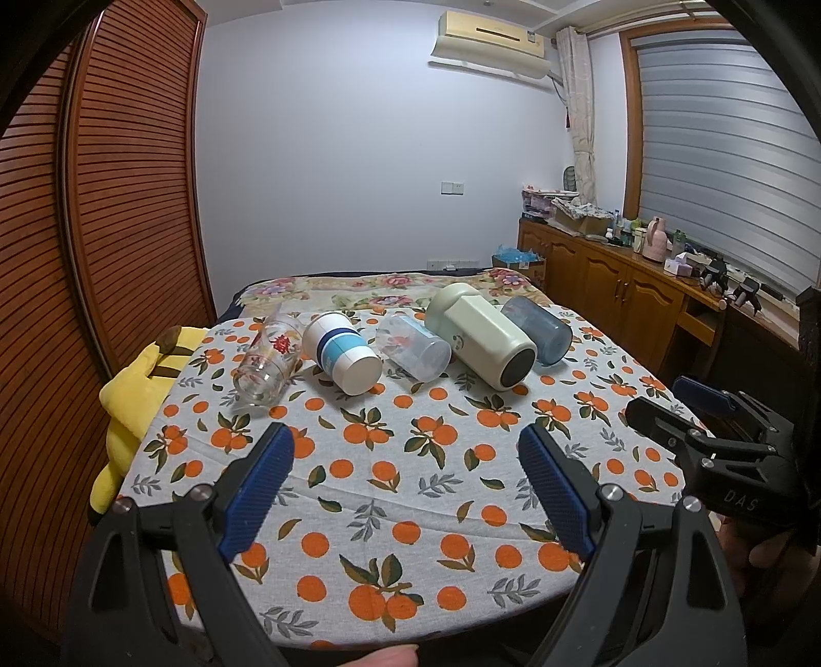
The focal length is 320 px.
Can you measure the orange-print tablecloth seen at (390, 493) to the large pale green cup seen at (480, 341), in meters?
Best guess: 0.186 m.
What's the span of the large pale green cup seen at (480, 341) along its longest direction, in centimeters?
I'd guess 14.9 cm.
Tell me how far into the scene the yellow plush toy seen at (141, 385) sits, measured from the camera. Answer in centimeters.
About 41.0 cm.
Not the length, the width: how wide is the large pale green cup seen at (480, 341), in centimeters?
Approximately 7.5 cm.
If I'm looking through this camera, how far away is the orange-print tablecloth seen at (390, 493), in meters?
It's roughly 0.231 m from the lens.
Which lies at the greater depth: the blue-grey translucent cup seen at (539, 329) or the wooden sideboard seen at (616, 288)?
My answer is the wooden sideboard.
